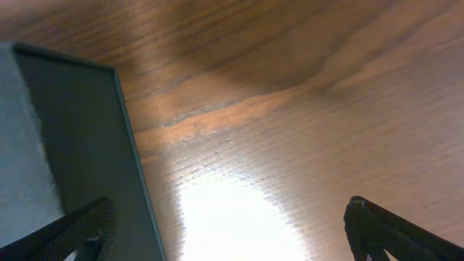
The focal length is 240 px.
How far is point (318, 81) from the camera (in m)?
0.17
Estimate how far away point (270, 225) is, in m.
0.19
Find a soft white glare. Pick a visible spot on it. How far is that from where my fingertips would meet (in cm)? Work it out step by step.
Where the fingertips would meet: pixel (229, 215), depth ≈ 9.5 cm
Soft white glare: pixel (237, 229), depth ≈ 19.1 cm
Ahead = object depth - fingertip depth = 19.1 - 9.5 = 9.6 cm
Right of the fingertips ≈ 0.6 cm
Down from the fingertips ≈ 4.7 cm
Straight-line distance = sqrt(ahead^2 + right^2 + down^2) = sqrt(9.6^2 + 0.6^2 + 4.7^2) = 10.7 cm
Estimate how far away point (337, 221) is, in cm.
18.7
